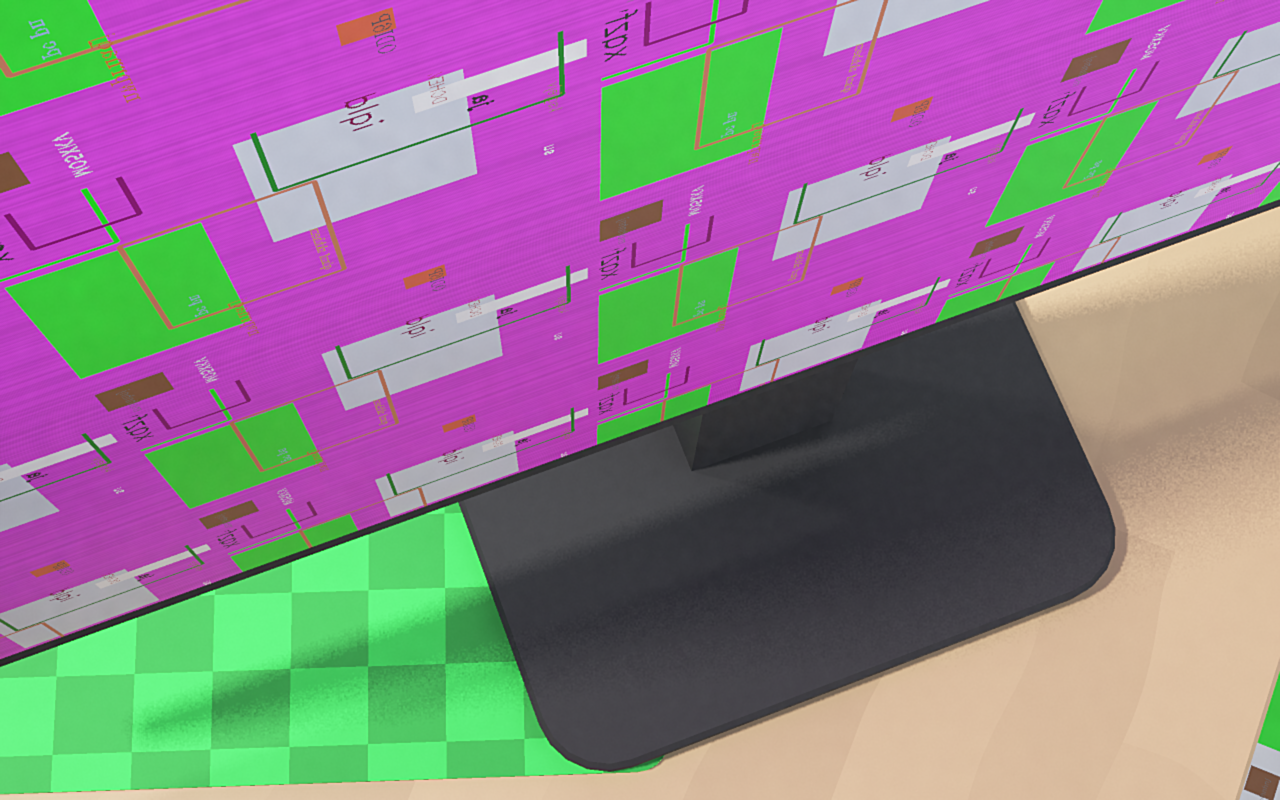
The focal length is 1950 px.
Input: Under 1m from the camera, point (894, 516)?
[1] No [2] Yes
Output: 2
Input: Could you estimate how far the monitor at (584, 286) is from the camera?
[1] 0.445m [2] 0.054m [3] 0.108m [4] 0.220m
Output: 1
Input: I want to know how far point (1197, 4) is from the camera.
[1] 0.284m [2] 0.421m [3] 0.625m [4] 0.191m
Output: 2
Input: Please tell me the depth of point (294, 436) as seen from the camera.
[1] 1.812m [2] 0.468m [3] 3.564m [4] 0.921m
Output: 2
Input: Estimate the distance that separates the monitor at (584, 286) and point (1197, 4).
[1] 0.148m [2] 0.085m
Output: 1
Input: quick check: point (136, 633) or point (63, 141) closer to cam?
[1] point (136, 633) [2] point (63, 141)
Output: 2
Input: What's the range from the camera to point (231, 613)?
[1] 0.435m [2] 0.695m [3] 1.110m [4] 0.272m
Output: 2
